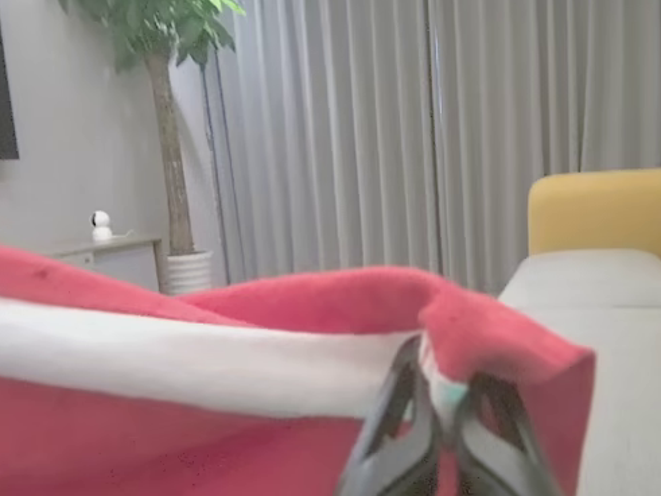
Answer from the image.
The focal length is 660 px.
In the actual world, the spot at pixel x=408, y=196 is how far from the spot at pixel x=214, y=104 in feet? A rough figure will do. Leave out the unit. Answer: 4
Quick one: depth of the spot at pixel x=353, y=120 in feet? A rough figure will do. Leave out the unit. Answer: 13
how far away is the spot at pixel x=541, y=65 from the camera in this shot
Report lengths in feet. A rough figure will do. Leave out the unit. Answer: 12
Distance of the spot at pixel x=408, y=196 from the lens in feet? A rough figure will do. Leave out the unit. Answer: 13
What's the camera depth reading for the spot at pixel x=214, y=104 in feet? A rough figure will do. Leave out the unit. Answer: 14
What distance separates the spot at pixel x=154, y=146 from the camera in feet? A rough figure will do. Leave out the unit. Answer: 13
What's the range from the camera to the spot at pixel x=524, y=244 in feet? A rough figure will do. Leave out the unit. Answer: 12
